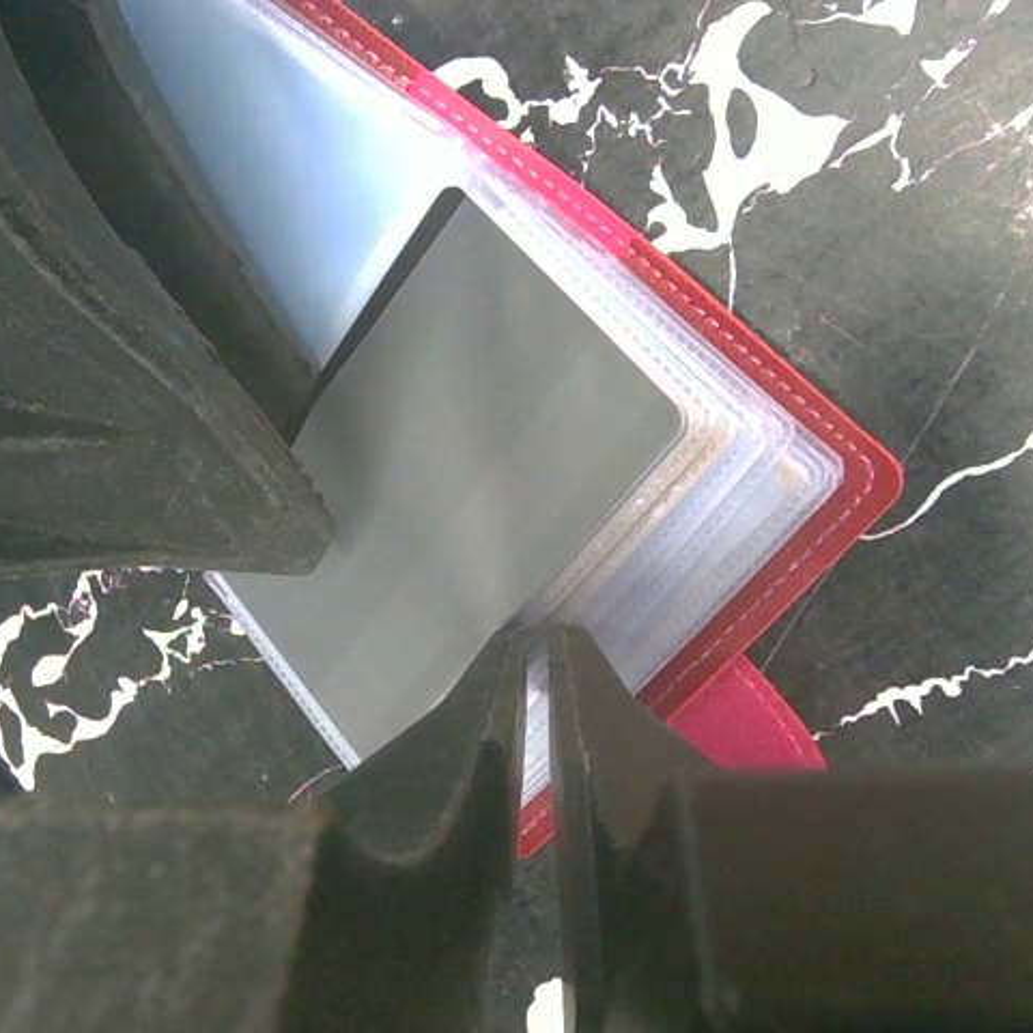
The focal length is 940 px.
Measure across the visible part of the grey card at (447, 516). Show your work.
Actual size ~ 5.1 cm
Edges: (318, 393), (531, 597)
Size in the image = sqrt((531 - 318)**2 + (597 - 393)**2) = 295 px
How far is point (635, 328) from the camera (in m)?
0.135
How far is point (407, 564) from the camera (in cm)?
15.5
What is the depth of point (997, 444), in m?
0.137
